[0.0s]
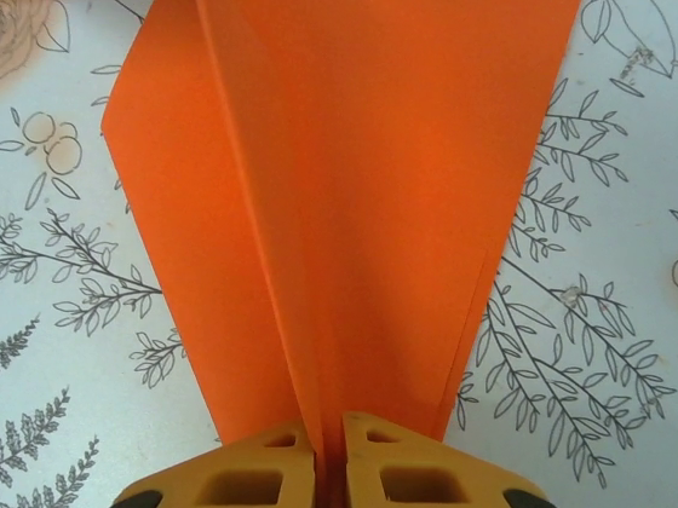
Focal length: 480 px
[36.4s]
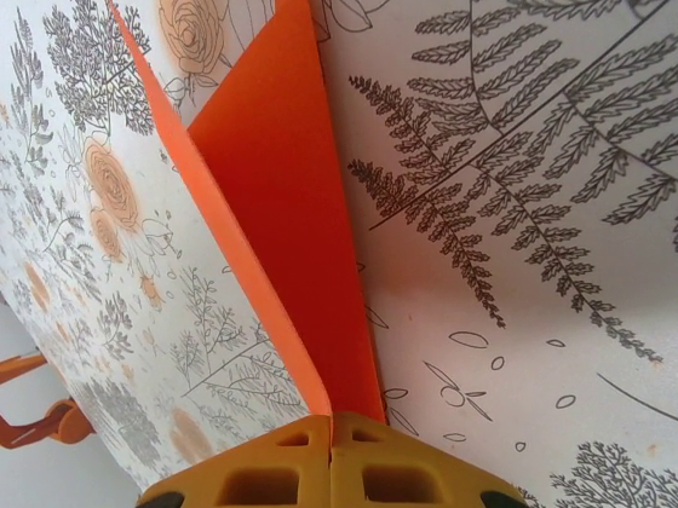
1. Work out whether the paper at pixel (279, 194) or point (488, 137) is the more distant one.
The paper at pixel (279, 194).
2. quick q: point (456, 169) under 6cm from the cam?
No.
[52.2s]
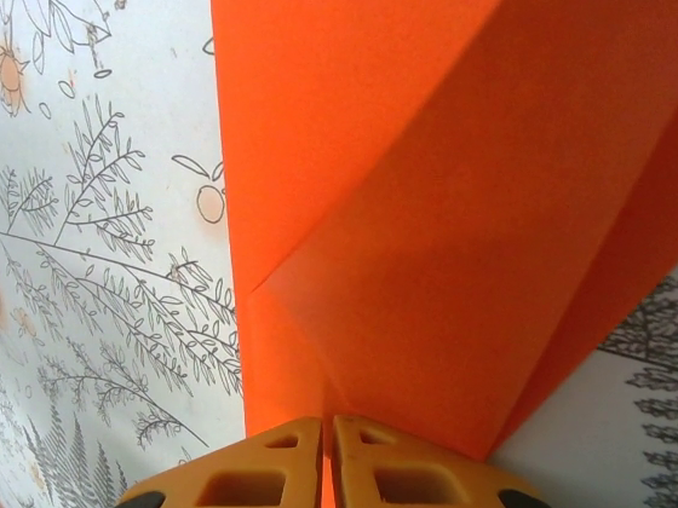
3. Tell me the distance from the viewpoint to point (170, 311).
11.9cm.
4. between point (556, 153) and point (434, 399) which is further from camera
Point (434, 399).
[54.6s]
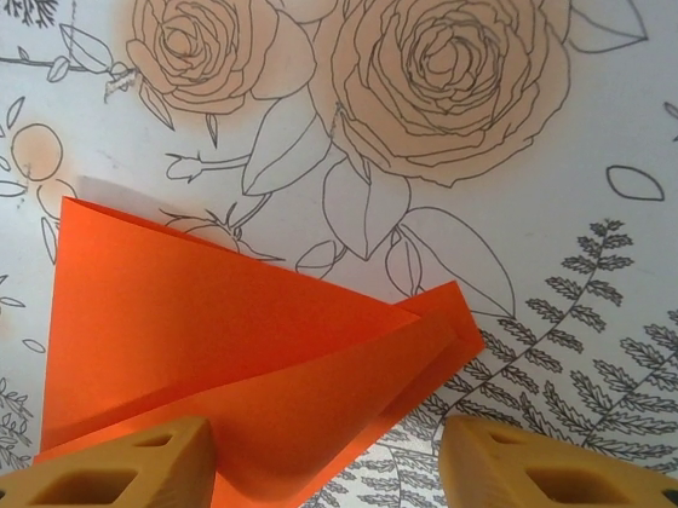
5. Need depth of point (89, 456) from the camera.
7.3cm.
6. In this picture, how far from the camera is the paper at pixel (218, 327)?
9.4cm.
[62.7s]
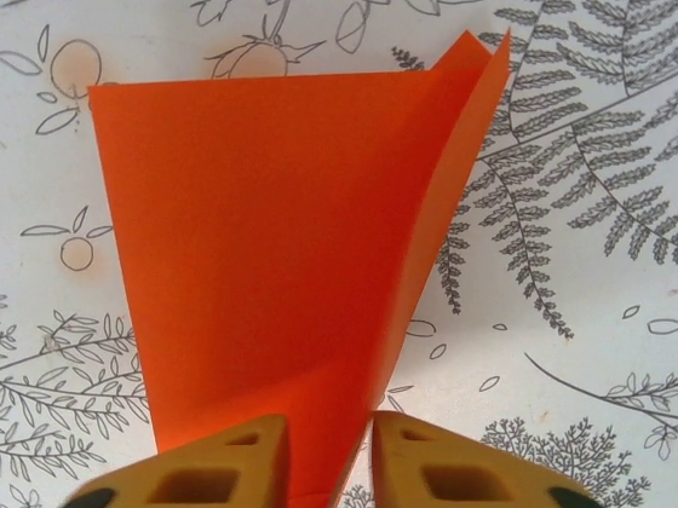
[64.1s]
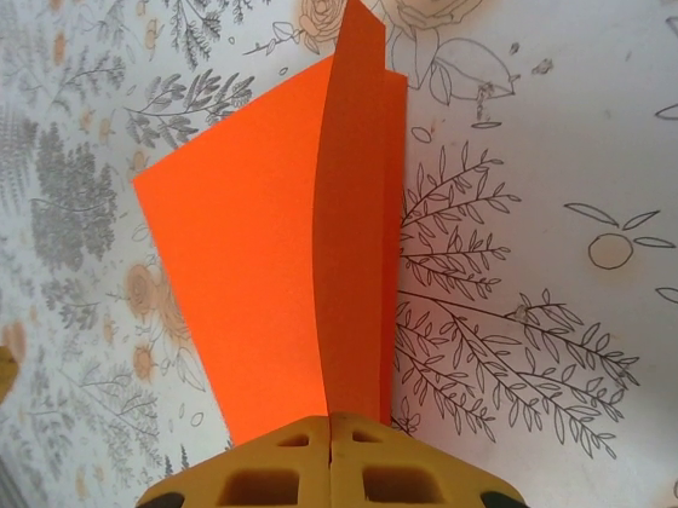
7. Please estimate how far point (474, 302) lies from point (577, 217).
3.3cm.
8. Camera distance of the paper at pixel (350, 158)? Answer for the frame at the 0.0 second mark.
10.5cm.
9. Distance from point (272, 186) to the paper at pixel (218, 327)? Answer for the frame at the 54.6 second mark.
3.0cm.
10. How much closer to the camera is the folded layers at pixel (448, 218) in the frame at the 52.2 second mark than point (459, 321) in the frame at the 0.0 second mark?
3.1cm.
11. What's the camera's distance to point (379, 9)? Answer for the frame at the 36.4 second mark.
9.0cm.
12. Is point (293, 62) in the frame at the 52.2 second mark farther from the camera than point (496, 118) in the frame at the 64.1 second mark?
No.
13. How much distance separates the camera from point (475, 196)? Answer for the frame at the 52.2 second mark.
6.4cm.
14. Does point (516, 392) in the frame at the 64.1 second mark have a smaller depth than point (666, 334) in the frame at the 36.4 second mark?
No.
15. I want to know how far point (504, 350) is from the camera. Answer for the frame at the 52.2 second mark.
6.8cm.
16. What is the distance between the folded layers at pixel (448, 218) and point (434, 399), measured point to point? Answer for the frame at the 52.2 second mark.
3.0cm.
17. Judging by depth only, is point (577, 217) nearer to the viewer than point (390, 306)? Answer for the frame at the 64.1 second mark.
Yes.
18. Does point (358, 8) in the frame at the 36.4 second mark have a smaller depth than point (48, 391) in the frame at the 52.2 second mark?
Yes.
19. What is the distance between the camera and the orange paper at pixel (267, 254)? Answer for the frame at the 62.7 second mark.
10.8cm.
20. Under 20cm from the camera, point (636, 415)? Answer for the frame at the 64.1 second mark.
Yes.
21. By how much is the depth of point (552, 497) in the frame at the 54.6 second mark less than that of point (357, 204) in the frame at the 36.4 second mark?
4.1cm.
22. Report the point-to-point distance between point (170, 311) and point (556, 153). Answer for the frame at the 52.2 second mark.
9.6cm.
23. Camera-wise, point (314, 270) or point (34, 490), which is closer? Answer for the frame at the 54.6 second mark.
Point (34, 490).
